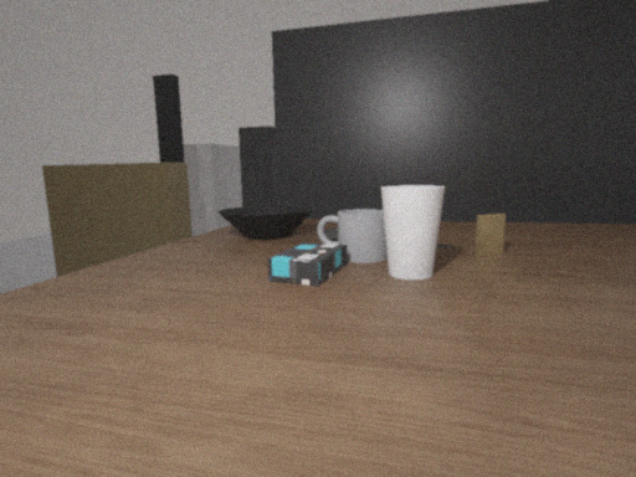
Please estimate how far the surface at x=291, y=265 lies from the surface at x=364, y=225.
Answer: approx. 0.141 metres
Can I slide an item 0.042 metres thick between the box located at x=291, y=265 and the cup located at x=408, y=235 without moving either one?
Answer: yep
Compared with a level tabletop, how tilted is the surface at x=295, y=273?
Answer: approx. 90°
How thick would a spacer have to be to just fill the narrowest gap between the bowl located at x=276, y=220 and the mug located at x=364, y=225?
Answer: approx. 0.113 metres
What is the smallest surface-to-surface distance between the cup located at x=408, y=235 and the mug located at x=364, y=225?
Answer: approx. 0.040 metres
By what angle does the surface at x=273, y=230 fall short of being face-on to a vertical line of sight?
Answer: approx. 46°
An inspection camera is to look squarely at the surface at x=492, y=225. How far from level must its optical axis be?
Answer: approx. 0°
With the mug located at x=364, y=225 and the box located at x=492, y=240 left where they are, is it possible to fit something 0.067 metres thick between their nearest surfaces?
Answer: yep
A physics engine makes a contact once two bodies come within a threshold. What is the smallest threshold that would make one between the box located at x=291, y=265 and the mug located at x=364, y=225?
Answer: approx. 0.019 metres
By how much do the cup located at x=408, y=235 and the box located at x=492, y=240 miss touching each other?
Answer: approx. 0.114 metres
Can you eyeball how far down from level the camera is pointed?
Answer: approx. 10°
